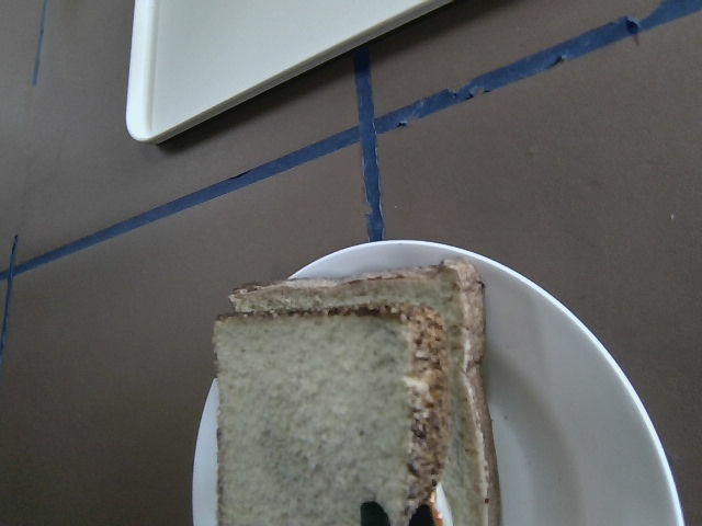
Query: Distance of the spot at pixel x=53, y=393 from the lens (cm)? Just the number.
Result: 42.1
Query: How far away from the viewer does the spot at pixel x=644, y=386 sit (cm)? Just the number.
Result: 18.5
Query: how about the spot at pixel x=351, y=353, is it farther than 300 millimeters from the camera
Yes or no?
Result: no
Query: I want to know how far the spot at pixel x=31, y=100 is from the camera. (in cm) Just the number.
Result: 57.0
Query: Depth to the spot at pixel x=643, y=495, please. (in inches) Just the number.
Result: 6.4
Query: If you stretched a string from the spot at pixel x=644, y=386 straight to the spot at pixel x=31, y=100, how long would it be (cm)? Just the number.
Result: 64.9
